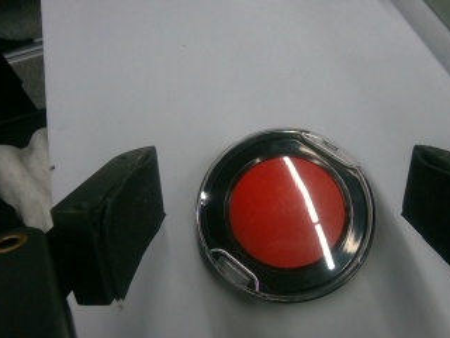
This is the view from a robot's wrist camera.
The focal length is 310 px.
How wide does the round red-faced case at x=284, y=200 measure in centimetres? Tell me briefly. Maybe 6.2 cm.
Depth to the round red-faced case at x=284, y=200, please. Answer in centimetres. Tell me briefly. I'd estimate 11.0 cm.
